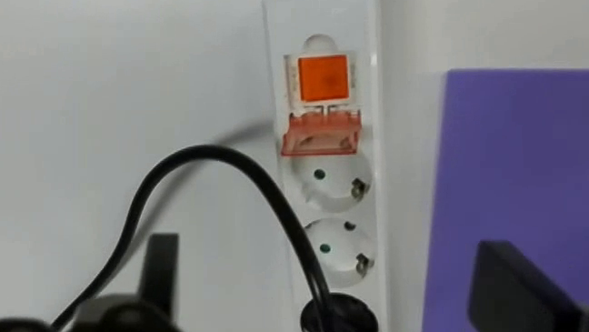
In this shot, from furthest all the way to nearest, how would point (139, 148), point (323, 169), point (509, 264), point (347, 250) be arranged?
point (139, 148) > point (347, 250) > point (323, 169) > point (509, 264)

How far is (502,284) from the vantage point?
0.157m

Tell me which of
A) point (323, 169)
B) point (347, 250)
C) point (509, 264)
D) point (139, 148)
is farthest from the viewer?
point (139, 148)

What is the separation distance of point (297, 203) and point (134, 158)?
105 mm

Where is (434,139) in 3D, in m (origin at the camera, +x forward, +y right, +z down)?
(0.344, 0.068, -0.013)

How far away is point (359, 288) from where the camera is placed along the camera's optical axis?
1.149ft

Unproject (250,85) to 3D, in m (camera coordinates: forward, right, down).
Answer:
(0.347, -0.023, -0.042)

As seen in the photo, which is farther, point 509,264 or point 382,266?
point 382,266

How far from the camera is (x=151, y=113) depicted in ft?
1.186

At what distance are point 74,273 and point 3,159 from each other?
85 millimetres

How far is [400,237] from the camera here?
1.204 ft

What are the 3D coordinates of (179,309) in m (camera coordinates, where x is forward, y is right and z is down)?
(0.408, -0.072, 0.090)

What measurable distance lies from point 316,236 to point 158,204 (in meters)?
0.100

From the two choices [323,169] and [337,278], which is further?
[337,278]

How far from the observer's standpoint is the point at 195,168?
0.371 meters

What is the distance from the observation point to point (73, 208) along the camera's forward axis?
1.291 feet

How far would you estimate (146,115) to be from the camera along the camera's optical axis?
0.362 metres

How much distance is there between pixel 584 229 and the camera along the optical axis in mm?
347

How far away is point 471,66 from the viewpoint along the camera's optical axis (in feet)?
1.077

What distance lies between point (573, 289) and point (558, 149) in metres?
0.077

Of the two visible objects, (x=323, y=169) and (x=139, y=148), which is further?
(x=139, y=148)

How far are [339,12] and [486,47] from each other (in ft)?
0.241

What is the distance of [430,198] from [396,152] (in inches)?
1.20
